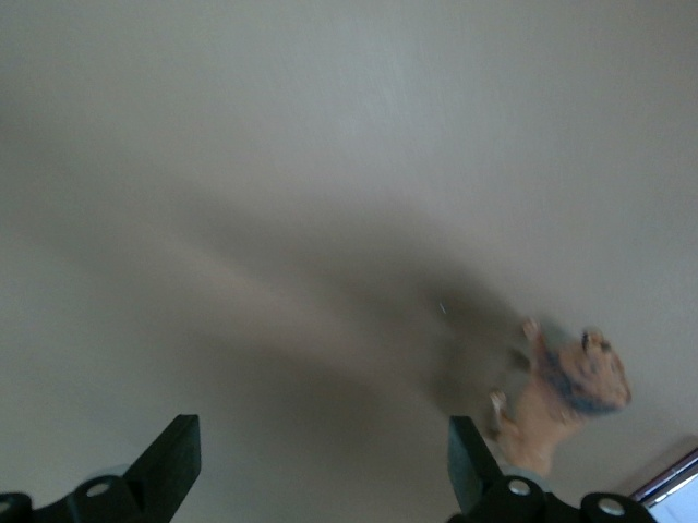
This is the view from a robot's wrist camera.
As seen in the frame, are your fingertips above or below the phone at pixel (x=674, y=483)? above
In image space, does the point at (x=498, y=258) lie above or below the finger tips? above
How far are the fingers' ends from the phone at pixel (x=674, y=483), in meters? 0.25 m
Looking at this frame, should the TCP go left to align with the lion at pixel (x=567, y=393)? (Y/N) N
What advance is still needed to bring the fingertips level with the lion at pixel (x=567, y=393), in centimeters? 4 cm
